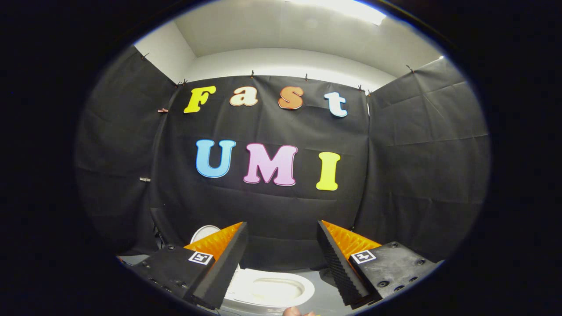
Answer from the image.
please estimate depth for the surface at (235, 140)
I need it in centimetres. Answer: About 96.8 cm.
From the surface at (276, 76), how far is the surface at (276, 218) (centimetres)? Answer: About 129.6 cm.
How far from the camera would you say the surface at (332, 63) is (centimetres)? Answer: About 118.9 cm.
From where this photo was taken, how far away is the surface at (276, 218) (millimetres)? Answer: About 934 mm.
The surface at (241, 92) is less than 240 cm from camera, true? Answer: Yes.
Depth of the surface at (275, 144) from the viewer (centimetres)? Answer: About 97.2 cm.
